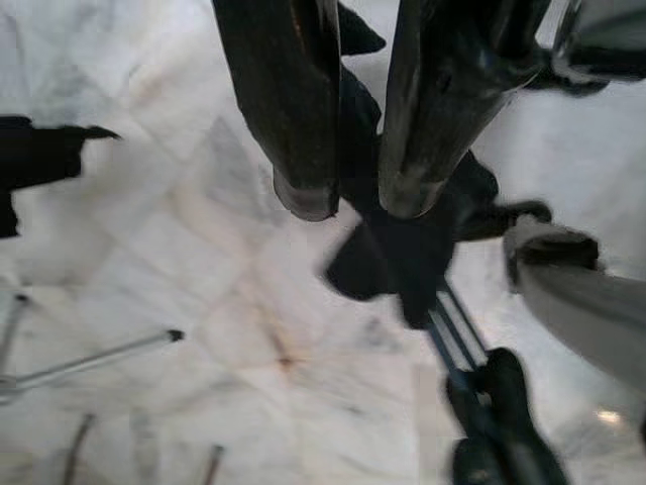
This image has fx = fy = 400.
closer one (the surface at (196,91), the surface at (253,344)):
the surface at (196,91)
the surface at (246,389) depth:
40.2 inches
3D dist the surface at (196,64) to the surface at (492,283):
29.6 inches
